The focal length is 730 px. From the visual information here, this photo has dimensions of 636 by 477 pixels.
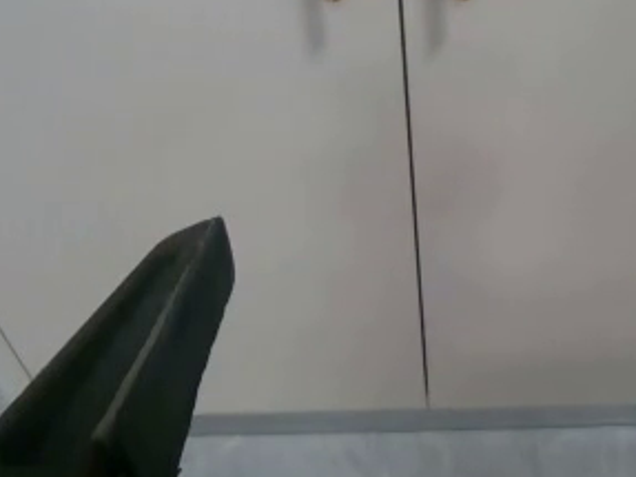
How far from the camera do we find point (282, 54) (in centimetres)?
52.3

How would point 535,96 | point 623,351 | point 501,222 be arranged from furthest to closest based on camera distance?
point 623,351 → point 501,222 → point 535,96

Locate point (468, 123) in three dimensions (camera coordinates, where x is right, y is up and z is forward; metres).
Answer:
(0.116, 0.088, 0.542)

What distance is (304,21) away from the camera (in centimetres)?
50.6

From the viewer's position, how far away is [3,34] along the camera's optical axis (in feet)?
1.770

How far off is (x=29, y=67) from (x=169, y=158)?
11.1 cm

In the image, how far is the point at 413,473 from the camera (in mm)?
844

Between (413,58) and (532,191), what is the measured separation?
5.99 inches

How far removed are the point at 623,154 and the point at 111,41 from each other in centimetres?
38.4

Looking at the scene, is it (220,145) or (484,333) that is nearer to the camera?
(220,145)

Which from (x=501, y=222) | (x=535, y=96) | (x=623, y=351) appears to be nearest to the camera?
(x=535, y=96)

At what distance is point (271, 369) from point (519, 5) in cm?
43.5

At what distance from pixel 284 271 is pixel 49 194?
197mm

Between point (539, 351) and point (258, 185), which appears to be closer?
point (258, 185)

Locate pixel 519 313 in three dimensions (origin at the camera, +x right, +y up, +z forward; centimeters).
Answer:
(19.3, -7.2, 66.7)

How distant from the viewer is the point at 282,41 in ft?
1.697

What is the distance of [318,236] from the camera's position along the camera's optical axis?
0.628m

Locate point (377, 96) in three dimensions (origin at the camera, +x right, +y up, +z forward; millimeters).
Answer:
(46, 104, 536)

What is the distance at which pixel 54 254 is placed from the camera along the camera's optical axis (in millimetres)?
669

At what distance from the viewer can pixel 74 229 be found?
64.8 cm

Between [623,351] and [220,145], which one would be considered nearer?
[220,145]

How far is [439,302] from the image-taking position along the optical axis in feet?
2.190

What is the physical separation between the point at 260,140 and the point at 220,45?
0.260 feet
